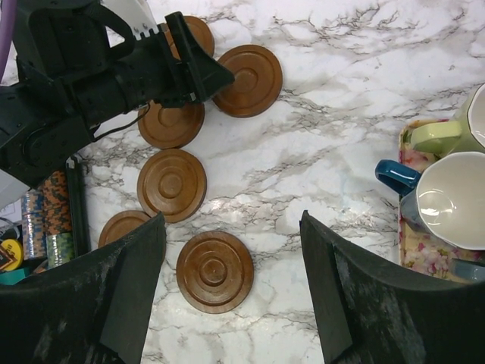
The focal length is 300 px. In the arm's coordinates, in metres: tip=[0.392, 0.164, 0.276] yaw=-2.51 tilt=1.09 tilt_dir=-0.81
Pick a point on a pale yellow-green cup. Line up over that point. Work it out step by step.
Pale yellow-green cup: pixel (462, 134)
Going straight down, the gripper lands at: (289, 235)
Error right in the image ≈ 0.174 m
Error up in the image ≈ 0.085 m
Image right, in the arm's axes = (cos(yaw), sin(yaw)) = (cos(-2.51), sin(-2.51)) = (-0.807, -0.590)
Image up, in the arm's axes = (-sin(yaw), cos(yaw)) = (0.590, -0.807)
Move = error right × image right + error up × image up = 0.174 × (-0.807, -0.590) + 0.085 × (0.590, -0.807) = (-0.090, -0.171) m
Target = tip + move = (0.392, 0.164) + (-0.090, -0.171) = (0.302, -0.007) m
Length of the move = √((-0.090)² + (-0.171)²) = 0.193 m
Lined up before moving (within 0.02 m)? 0.193 ≥ 0.02, so no
